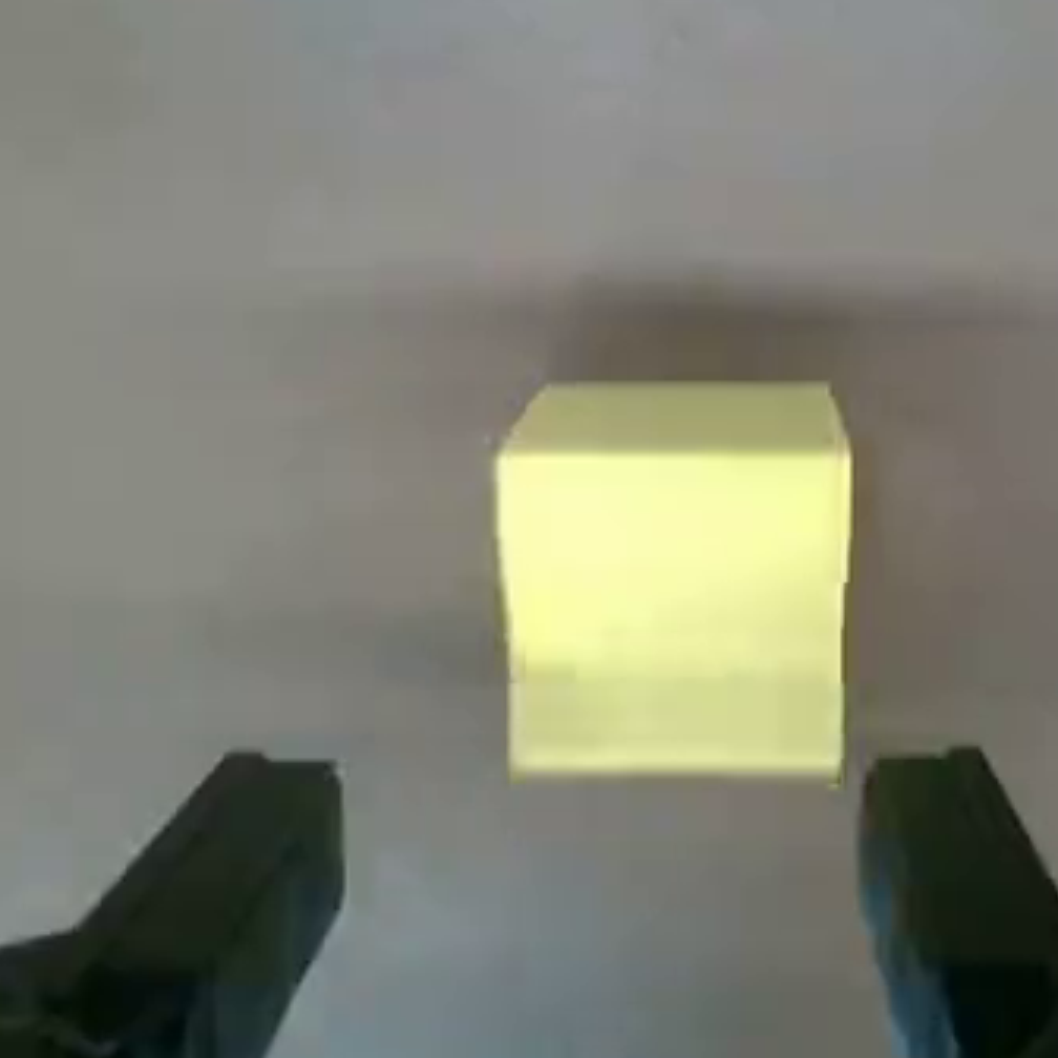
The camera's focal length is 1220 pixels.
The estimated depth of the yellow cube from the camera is 0.211 m.
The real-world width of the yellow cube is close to 0.060 m.
